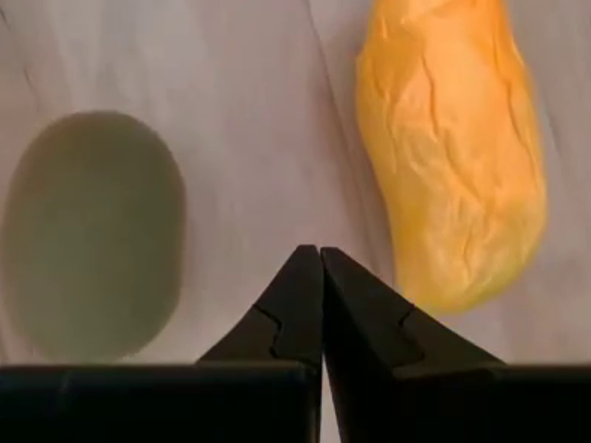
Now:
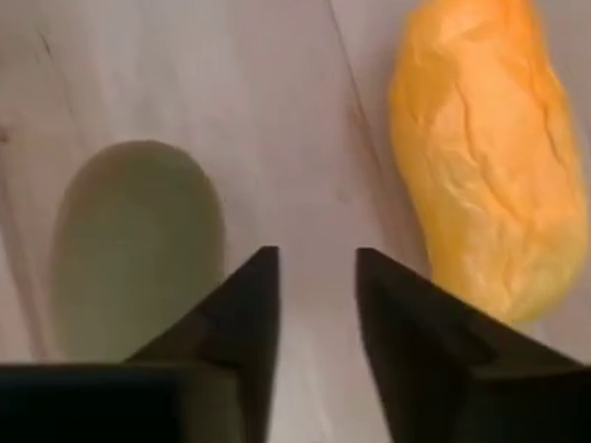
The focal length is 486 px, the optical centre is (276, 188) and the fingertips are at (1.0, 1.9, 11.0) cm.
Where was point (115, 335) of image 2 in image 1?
[74, 311]
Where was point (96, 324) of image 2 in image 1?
[53, 298]
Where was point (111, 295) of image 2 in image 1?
[64, 266]
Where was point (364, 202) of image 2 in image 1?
[329, 179]
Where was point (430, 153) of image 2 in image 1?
[394, 129]
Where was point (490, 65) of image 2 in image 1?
[455, 41]
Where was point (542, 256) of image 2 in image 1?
[501, 234]
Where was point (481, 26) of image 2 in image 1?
[448, 2]
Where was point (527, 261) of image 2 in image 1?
[486, 239]
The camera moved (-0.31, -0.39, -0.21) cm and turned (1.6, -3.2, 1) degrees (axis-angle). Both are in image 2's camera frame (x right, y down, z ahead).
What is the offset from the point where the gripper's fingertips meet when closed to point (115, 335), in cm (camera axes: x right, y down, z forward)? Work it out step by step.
Same point in image 1: (74, 311)
Lens distortion: small
Without the rotation = (74, 311) rotated by (-1.6, 3.2, -1) degrees = (106, 326)
Shift in x = 106 - 115 = -9 px, too small to triangulate
Depth ≈ 12.6 cm
Right of the camera = (x - centre x) × depth / focal length = (115 - 276) × 12.6 / 486 = -4.2 cm
Down from the camera = (y - centre y) × depth / focal length = (335 - 188) × 12.6 / 486 = 3.8 cm
Offset = (right, down, depth) - fingertips = (-4.2, 3.8, 12.6) - (1.0, 1.9, 11.0) = (-5.2, 1.9, 1.6) cm
If I closed now, would that point be between the fingertips? no
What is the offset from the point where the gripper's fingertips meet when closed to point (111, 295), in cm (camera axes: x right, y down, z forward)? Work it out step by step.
Same point in image 1: (64, 266)
Lens distortion: small
Without the rotation = (64, 266) rotated by (-1.6, 3.2, -1) degrees = (96, 281)
Shift in x = 96 - 111 = -15 px
Pixels from centre = 96 - 276 = -180 px
Depth = (focal length × move right - pixels from centre × move ahead) / shift = (486 × (-0.31) - (-180) × (-0.21)) / (-15) = (-150.66 - 37.8) / (-15) = -188.46 / (-15) = 12.6 cm
Right of the camera = (x - centre x) × depth / focal length = (111 - 276) × 12.6 / 486 = -4.3 cm
Down from the camera = (y - centre y) × depth / focal length = (295 - 188) × 12.6 / 486 = 2.8 cm
Offset = (right, down, depth) - fingertips = (-4.3, 2.8, 12.6) - (1.0, 1.9, 11.0) = (-5.3, 0.9, 1.6) cm
If I closed now, would that point be between the fingertips? no
